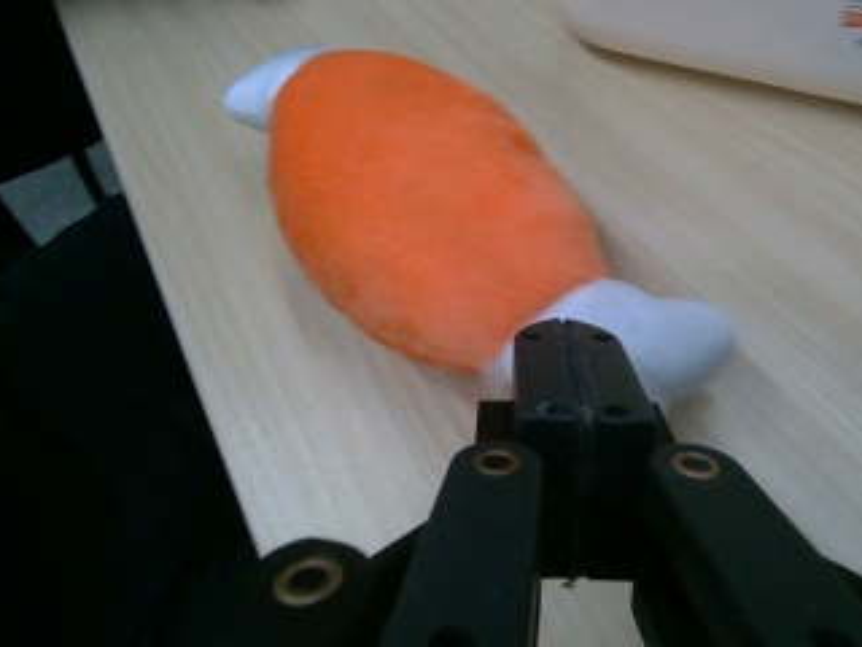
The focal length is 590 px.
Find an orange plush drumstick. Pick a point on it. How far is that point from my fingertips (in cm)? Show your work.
Where the fingertips would meet: pixel (549, 357), depth ≈ 11.2 cm
Orange plush drumstick: pixel (435, 219), depth ≈ 13.7 cm
Forward = object depth - fingertip depth = 13.7 - 11.2 = 2.5 cm
Right of the fingertips ≈ -2.5 cm
Down from the fingertips ≈ -3.1 cm
Total distance = sqrt(forward^2 + right^2 + down^2) = sqrt(2.5^2 + (-2.5)^2 + (-3.1)^2) = 4.7 cm
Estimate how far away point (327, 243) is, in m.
0.140
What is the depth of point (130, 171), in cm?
24.6
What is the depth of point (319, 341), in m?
0.184
